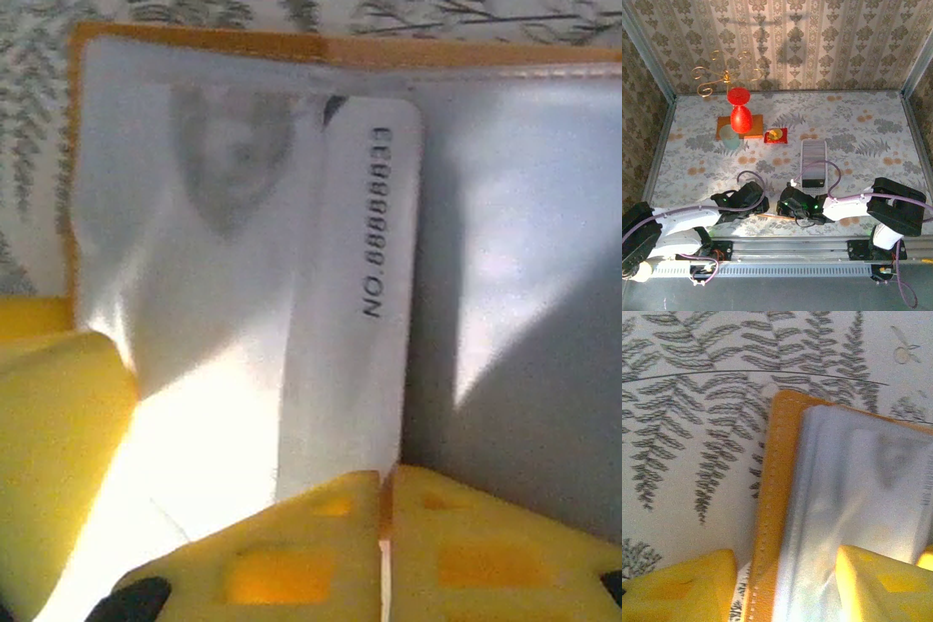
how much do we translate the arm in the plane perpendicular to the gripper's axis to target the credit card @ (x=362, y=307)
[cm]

The offset is 0.3 cm left and 2.7 cm up.

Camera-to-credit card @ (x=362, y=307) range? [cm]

Approximately 9.0 cm.

